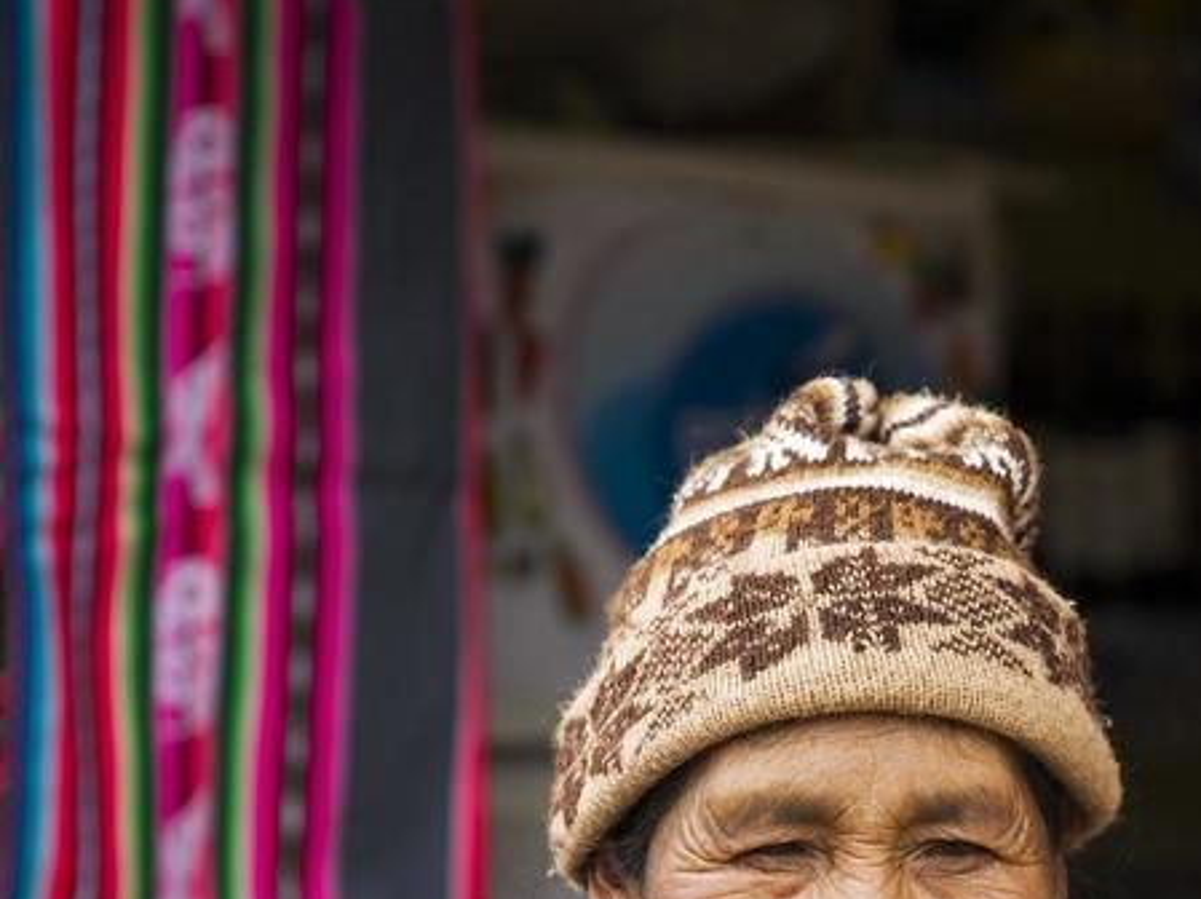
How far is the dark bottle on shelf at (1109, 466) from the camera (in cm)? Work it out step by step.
Opposite edges: (1105, 306), (1105, 592)
True span ≈ 35.4 cm
Apparent span = 592 - 306 = 286 px
Focal length ≈ 3470 px
Depth = focal length × true span / apparent span = 3470 × 35.4 / 286 = 429.5 cm
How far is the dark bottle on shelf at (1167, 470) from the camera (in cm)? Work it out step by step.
Opposite edges: (1164, 310), (1171, 591)
True span ≈ 34.6 cm
Apparent span = √((1171 - 1164)² + (591 - 310)²) = 281 px
Depth = focal length × true span / apparent span = 3470 × 34.6 / 281 = 427.3 cm
